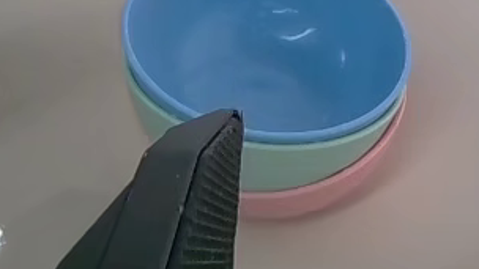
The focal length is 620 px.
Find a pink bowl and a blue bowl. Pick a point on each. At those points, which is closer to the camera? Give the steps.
Pink bowl: at (268, 205), depth ≈ 28.1 cm
Blue bowl: at (268, 32), depth ≈ 34.0 cm
Comparison: 28.1 < 34.0
Closer to the camera: pink bowl
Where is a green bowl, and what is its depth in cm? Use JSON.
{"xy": [271, 165], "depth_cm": 25.4}
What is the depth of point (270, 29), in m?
0.340
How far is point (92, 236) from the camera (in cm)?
6.8
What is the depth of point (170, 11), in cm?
30.6
